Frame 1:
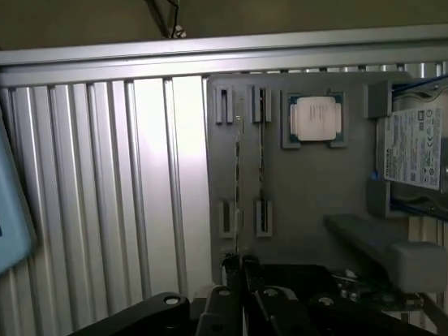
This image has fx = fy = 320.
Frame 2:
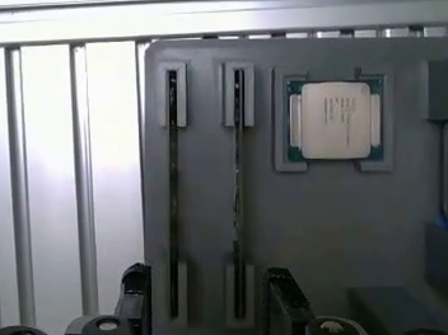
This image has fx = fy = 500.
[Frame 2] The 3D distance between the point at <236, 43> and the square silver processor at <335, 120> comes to 7.0 cm.
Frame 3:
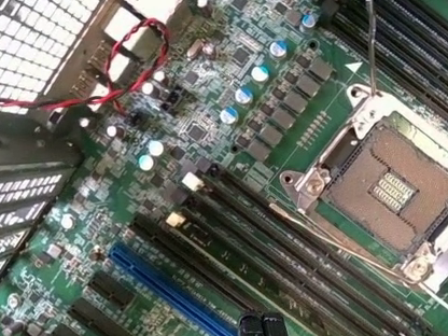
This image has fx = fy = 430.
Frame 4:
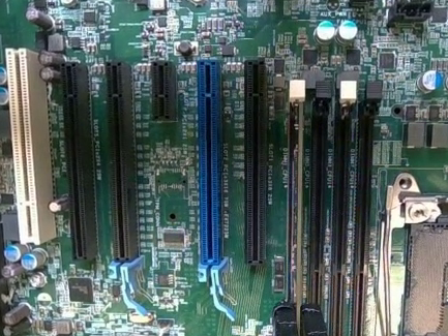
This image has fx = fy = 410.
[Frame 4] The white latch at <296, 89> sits 16.5 cm from the camera.
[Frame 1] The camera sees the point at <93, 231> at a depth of 32.6 cm.
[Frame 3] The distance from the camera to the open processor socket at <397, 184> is 21.9 cm.
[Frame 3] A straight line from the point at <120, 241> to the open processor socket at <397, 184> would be 15.3 cm long.
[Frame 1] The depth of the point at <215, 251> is 32.9 cm.
